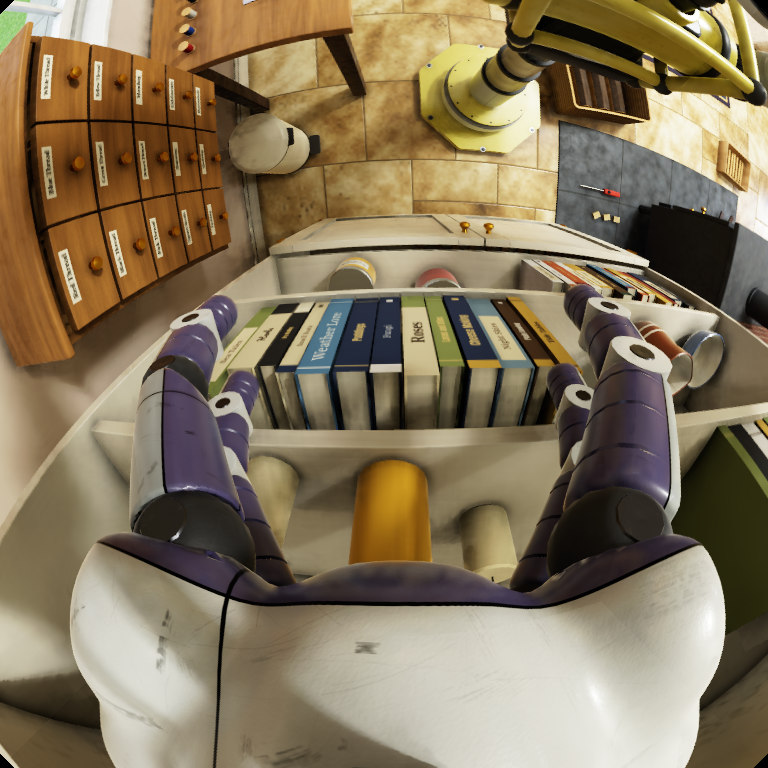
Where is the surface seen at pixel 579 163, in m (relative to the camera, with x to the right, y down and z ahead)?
(0.971, -1.095, 1.120)

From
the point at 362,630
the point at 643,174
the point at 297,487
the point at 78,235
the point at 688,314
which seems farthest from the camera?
the point at 643,174

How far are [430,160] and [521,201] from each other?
1.581 ft

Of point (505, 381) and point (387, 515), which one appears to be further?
point (505, 381)

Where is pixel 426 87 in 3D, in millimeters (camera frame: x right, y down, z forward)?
(186, -1296, 972)

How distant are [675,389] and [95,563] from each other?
68.2 cm

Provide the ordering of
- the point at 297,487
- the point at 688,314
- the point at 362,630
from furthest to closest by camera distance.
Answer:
the point at 688,314 → the point at 297,487 → the point at 362,630

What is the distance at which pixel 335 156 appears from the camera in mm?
1215

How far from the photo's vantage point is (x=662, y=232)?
3.413ft

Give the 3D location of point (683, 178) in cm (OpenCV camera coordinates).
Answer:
(176.2, -120.9, 100.7)

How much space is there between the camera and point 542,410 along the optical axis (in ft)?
1.124

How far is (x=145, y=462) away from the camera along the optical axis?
0.063 meters

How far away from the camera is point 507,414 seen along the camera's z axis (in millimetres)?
348

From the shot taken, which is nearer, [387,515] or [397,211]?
[387,515]

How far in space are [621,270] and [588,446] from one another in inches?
37.70

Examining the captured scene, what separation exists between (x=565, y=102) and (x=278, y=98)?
1312mm

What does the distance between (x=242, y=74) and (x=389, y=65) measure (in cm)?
68.1

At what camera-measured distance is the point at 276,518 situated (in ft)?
0.624

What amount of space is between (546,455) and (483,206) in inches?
58.04

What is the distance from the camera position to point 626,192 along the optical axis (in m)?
1.154

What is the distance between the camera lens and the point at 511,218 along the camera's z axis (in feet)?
4.106

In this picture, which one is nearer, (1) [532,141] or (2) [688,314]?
(2) [688,314]

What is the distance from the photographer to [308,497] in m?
0.253
